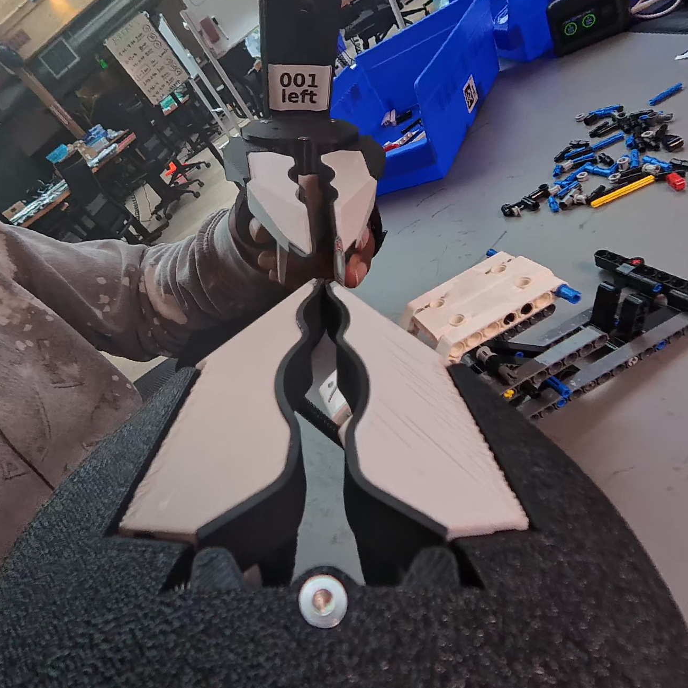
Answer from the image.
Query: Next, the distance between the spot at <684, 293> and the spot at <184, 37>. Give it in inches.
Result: Approx. 228 inches
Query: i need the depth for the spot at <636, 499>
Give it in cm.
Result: Approx. 18 centimeters
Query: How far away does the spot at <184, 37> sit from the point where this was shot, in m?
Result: Approx. 4.51 meters
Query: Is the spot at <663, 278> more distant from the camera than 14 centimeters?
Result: Yes
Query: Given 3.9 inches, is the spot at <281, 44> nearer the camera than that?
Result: No
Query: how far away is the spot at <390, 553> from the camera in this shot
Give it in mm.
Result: Approx. 75 millimeters
